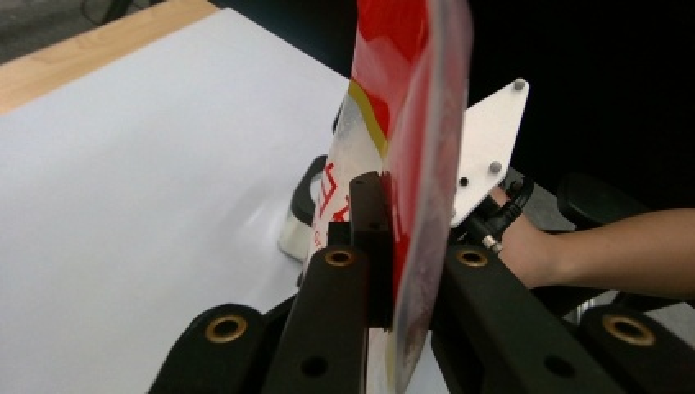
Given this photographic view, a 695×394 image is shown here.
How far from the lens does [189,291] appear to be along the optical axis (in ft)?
1.00

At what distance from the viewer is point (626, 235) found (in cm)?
29.6

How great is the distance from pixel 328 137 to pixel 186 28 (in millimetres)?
254

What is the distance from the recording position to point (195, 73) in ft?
1.47

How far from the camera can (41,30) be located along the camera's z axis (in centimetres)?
116.8

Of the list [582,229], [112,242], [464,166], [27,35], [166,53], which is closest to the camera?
[464,166]

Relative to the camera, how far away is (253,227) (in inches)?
14.08

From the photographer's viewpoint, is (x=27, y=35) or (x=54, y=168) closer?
(x=54, y=168)

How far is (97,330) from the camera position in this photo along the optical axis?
26.5 cm

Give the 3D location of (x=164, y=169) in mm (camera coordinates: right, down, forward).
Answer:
(-186, -28, 360)

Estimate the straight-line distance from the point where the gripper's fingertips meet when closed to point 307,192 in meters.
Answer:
0.20

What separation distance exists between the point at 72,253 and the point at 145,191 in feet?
0.26

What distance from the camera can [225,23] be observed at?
524 millimetres

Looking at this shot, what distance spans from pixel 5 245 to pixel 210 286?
157mm

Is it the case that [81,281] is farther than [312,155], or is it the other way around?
[312,155]

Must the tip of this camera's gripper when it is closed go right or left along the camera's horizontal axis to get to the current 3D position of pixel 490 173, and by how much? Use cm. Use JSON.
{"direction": "right", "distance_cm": 6.0}

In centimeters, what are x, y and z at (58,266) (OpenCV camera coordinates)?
(-23.0, 5.5, 28.0)

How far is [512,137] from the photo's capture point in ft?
0.57

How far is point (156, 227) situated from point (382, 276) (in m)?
0.30

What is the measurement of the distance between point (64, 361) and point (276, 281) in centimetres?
16.2

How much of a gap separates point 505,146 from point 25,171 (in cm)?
38.9

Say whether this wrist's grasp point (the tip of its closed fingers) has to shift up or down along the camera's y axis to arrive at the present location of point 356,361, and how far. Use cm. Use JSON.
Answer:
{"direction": "down", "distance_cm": 2.2}

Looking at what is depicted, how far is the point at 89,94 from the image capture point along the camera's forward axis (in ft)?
1.25

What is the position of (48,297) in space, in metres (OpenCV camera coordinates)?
(-0.226, 0.076, 0.266)

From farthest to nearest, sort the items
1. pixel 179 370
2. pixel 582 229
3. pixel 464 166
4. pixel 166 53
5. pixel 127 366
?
pixel 166 53
pixel 582 229
pixel 127 366
pixel 464 166
pixel 179 370

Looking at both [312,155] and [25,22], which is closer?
[312,155]

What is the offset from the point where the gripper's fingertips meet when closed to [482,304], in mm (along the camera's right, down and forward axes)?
(13, 17, -50)
